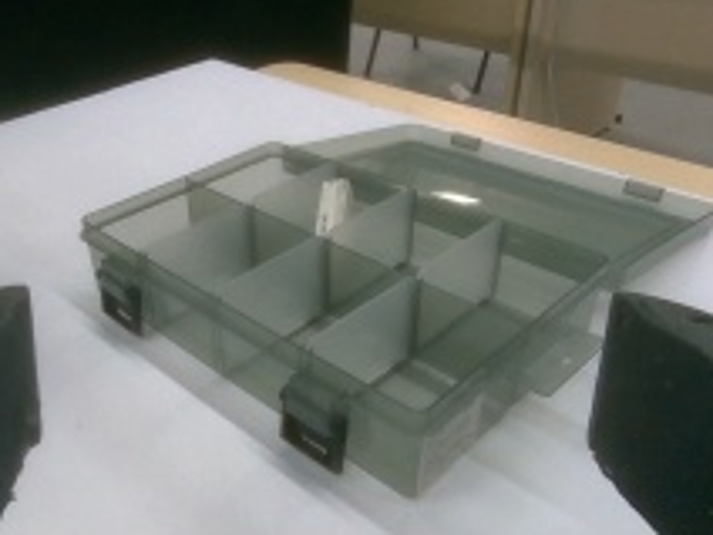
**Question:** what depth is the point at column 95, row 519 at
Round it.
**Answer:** 0.23 metres

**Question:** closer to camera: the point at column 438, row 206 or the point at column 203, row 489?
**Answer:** The point at column 203, row 489

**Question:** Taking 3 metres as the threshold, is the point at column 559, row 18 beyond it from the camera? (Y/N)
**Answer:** N

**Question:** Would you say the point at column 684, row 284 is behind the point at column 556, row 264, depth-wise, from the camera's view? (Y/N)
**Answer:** Y

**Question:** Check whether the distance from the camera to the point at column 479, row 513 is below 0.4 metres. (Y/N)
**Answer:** Y

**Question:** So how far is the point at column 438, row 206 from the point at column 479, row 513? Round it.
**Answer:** 0.15 metres

